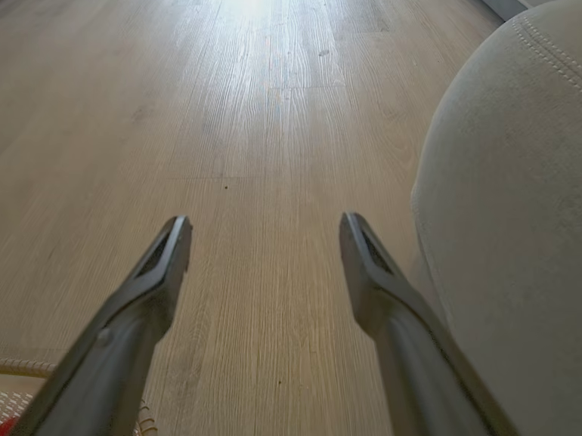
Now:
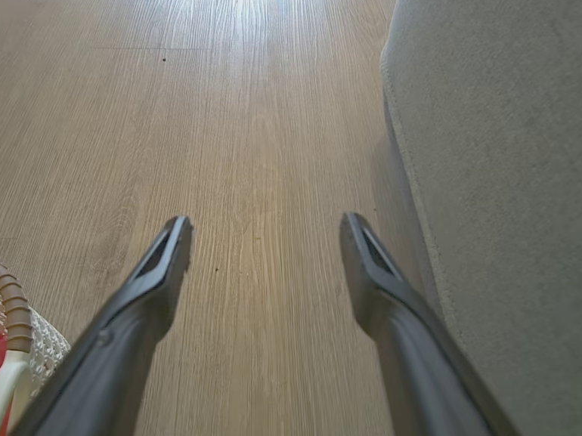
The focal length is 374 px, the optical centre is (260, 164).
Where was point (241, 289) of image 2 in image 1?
[302, 402]
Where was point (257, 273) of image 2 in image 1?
[316, 387]
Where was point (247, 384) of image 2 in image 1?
out of view
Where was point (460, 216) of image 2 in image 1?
[482, 347]
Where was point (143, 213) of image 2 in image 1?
[215, 328]
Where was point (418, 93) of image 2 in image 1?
[441, 238]
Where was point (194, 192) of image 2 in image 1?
[257, 308]
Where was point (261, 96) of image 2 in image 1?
[309, 218]
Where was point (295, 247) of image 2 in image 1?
[348, 362]
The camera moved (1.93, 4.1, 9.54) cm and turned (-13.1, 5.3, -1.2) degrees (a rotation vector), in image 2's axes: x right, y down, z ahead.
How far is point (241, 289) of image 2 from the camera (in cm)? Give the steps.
Same point in image 1: (302, 402)
Lens distortion: small
Corrected for the turn = (302, 402) rotated by (13.1, -5.3, 1.2) degrees = (261, 295)
Shift in x = 261 - 241 = 20 px
Pixels from centre = 261 - 260 = 1 px
Depth = (focal length * move right - pixels from centre * move ahead) / shift = (374 * 1.93 - 1 * 9.54) / 20 = (721.82 - 9.54) / 20 = 712.28 / 20 = 35.6 cm
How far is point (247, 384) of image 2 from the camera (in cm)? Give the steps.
Same point in image 1: out of view, so can't triangulate
Depth ≈ 30.4 cm
